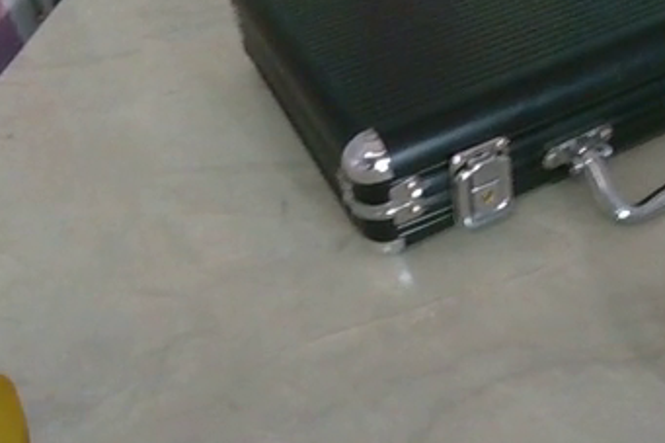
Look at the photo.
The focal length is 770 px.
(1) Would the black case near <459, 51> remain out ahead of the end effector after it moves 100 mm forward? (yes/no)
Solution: Yes
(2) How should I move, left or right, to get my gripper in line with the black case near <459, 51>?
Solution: right
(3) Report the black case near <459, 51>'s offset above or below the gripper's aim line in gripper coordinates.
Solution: 49 mm down
